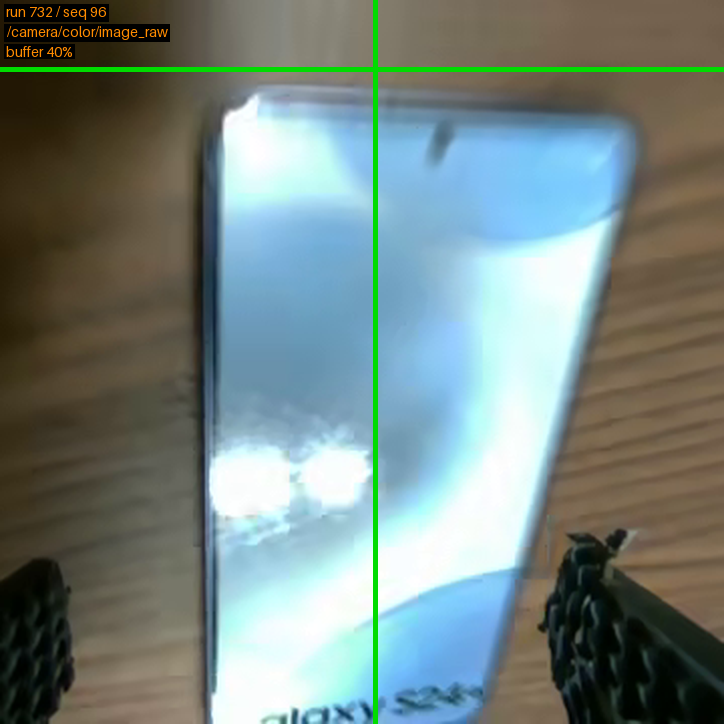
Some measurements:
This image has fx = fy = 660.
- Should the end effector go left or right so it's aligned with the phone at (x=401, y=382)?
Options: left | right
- right
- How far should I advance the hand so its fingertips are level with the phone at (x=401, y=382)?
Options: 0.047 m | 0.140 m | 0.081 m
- 0.047 m
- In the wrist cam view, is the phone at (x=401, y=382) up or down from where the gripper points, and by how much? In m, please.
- 0.010 m up
